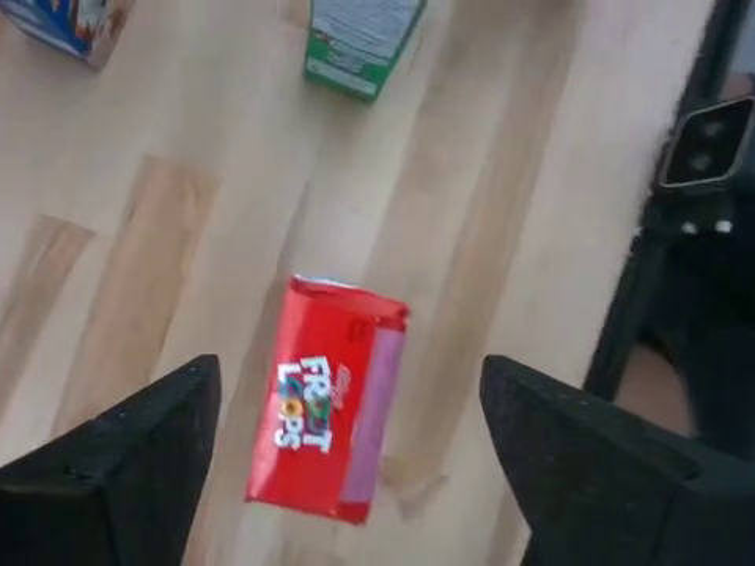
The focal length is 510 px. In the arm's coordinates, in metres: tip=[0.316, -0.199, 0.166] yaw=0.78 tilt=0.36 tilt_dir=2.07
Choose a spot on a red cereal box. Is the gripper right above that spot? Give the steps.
Red cereal box: at (342, 329)
Going straight down, the gripper lands at: (324, 350)
Error right in the picture: about 0.006 m
Error up in the picture: about 0.007 m
Picture right, in the arm's axes = (cos(yaw), sin(yaw)) = (cos(0.78), sin(0.78)) = (0.711, 0.703)
Picture up, in the arm's axes = (-sin(yaw), cos(yaw)) = (-0.703, 0.711)
Move = error right * picture right + error up * picture up = 0.006 * (0.711, 0.703) + 0.007 * (-0.703, 0.711) = (-0.001, 0.009) m
New position = tip + move = (0.316, -0.199) + (-0.001, 0.009) = (0.315, -0.190) m
Length of the move = sqrt((-0.001)^2 + 0.009^2) = 0.009 m
Lined up (within 0.02 m)? 0.009 < 0.02, so yes
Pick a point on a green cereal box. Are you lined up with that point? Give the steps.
Green cereal box: at (359, 29)
Going straight down, the gripper lands at: (324, 350)
Error right in the picture: about 0.021 m
Error up in the picture: about 0.122 m
Picture right, in the arm's axes = (cos(yaw), sin(yaw)) = (cos(0.78), sin(0.78)) = (0.711, 0.703)
Picture up, in the arm's axes = (-sin(yaw), cos(yaw)) = (-0.703, 0.711)
Move = error right * picture right + error up * picture up = 0.021 * (0.711, 0.703) + 0.122 * (-0.703, 0.711) = (-0.071, 0.102) m
New position = tip + move = (0.316, -0.199) + (-0.071, 0.102) = (0.245, -0.097) m
Length of the move = sqrt((-0.071)^2 + 0.102^2) = 0.124 m
Lined up (within 0.02 m)? 0.124 >= 0.02, so no
